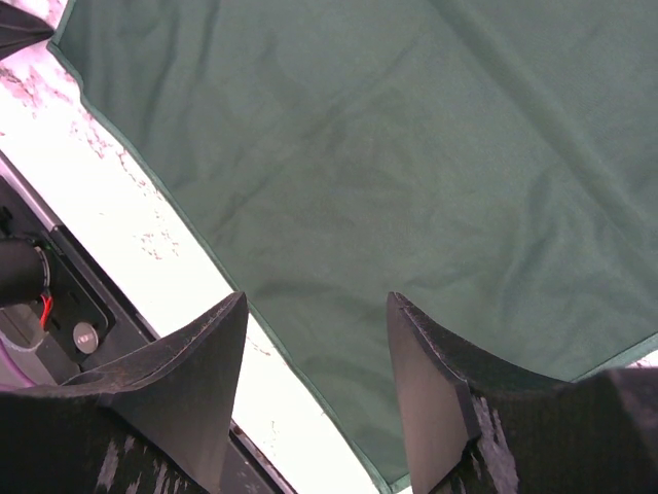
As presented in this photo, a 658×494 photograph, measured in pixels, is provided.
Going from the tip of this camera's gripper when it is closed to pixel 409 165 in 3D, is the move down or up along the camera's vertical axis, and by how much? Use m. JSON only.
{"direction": "up", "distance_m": 0.075}

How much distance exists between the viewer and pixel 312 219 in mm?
294

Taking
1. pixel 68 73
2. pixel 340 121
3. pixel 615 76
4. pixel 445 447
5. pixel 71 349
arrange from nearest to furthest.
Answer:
pixel 445 447, pixel 615 76, pixel 340 121, pixel 68 73, pixel 71 349

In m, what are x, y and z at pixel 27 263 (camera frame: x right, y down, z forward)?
(-0.275, 0.013, 0.360)

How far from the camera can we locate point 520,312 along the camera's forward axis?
25.5 centimetres

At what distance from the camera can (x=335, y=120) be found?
0.277 meters

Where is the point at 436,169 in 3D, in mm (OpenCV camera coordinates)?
(67, -51, 260)

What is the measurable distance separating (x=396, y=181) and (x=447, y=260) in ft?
0.205

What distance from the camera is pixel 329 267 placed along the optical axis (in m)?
0.294

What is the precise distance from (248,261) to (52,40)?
0.266 meters

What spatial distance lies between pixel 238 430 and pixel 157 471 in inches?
11.63

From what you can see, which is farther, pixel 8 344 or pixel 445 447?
pixel 8 344

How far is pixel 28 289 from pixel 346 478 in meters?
0.325

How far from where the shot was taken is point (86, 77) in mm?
344

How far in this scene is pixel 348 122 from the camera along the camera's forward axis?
0.275 metres

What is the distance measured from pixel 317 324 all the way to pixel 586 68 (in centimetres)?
23.5

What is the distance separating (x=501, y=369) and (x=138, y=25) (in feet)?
1.204

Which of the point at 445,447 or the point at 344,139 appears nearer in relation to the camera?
the point at 445,447

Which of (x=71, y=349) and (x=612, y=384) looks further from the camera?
(x=71, y=349)

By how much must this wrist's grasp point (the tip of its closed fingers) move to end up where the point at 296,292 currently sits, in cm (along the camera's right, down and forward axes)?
(-2.1, 1.3, 15.7)

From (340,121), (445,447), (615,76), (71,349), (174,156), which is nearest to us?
(445,447)

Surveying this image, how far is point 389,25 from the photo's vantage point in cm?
25.7

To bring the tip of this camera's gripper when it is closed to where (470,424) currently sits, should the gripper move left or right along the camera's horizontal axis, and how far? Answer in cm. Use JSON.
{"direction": "right", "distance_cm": 2.7}

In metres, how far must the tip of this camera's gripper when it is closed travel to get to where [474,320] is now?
0.156

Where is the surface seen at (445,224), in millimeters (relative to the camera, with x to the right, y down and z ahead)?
(74, -16, 263)

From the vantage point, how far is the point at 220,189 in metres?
0.315

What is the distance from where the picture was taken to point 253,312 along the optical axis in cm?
32.1
